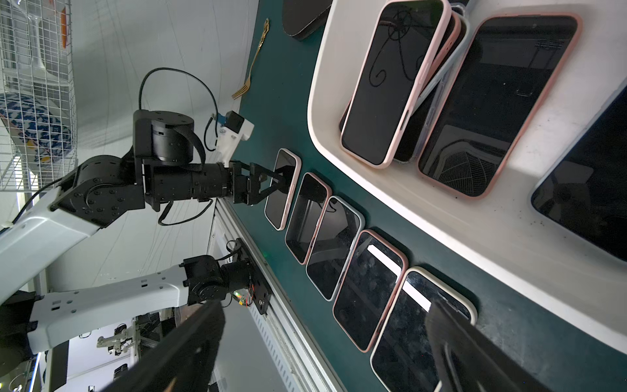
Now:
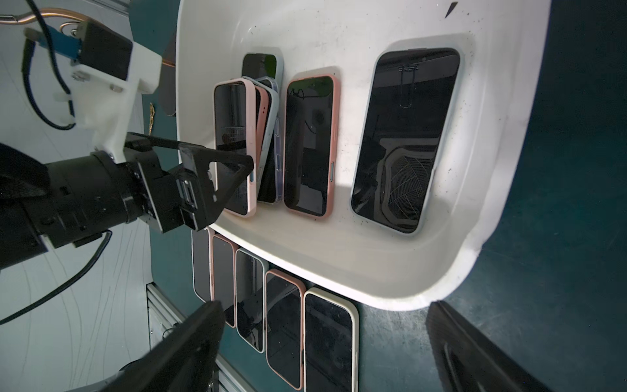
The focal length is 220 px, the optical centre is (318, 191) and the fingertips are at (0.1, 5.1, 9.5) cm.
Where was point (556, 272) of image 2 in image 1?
out of view
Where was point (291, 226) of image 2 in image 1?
[425, 193]
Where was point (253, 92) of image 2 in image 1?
[448, 17]
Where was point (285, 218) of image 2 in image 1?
[416, 182]
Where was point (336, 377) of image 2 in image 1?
[419, 362]
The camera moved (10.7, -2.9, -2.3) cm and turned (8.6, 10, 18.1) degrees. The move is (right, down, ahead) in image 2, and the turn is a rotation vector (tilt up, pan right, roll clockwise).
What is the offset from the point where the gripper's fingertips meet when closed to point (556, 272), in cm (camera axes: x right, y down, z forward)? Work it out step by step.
Same point in image 1: out of view, so can't triangulate
Estimated depth ≈ 15.7 cm
Right of the camera ≈ 17.0 cm
Down from the camera ≈ 5.4 cm
Offset = (right, down, depth) − fingertips = (17.0, 5.4, 15.7) − (0.1, 5.1, 9.5) = (16.9, 0.3, 6.2) cm
Between the fingers? no
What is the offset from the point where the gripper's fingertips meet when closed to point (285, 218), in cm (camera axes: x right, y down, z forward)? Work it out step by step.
Same point in image 1: (416, 182)
Lens distortion: small
Without the rotation = (416, 182) rotated by (-8.6, -10, -18.1) degrees = (371, 192)
Shift in x = 371 − 285 = 86 px
Pixels from centre = 371 − 318 = 53 px
Depth = (focal length × move right − pixels from centre × move ahead) / shift = (220 × 10.7 − 53 × (-2.3)) / 86 = (2354 − (-121.9)) / 86 = 2475.9 / 86 = 28.8 cm
Right of the camera ≈ -4.4 cm
Down from the camera ≈ 3.2 cm
Offset = (right, down, depth) − fingertips = (-4.4, 3.2, 28.8) − (0.1, 5.1, 9.5) = (-4.5, -1.9, 19.3) cm
Between the fingers? no
